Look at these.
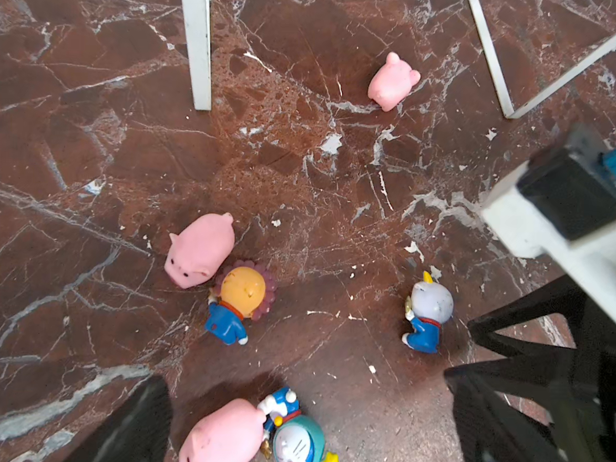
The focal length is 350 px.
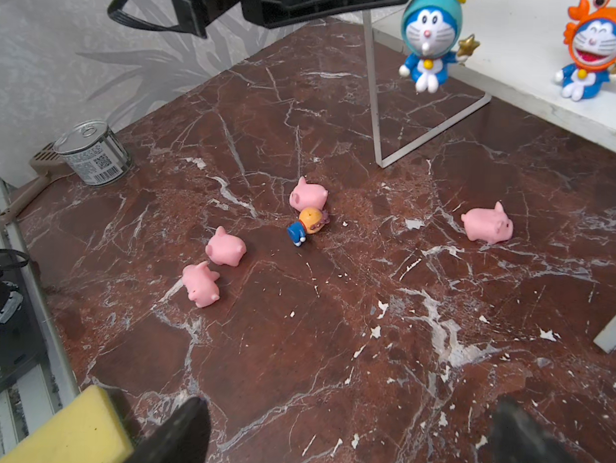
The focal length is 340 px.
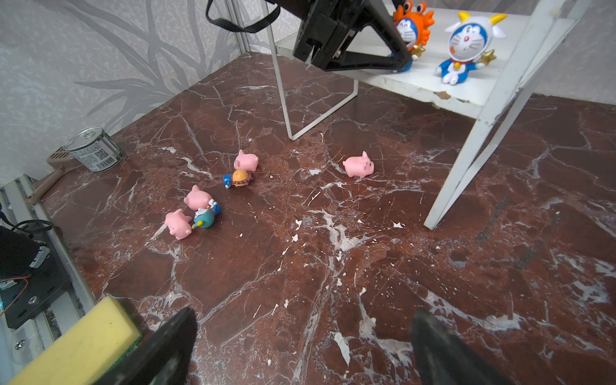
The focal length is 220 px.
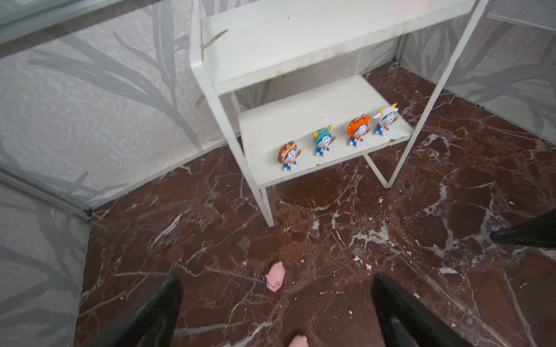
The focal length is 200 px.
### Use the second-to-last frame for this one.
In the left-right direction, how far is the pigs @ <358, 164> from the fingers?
right: 0.096 m

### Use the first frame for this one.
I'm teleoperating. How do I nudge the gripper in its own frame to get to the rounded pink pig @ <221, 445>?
left: 0.047 m; down: 0.108 m; forward: 0.051 m

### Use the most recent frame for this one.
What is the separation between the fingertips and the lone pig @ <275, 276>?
0.310 m

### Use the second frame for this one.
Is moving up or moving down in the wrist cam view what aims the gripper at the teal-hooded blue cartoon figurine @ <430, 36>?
up

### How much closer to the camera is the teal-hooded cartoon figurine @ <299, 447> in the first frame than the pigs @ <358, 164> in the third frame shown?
0.154 m

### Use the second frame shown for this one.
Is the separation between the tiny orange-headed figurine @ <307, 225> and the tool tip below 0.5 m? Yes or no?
yes

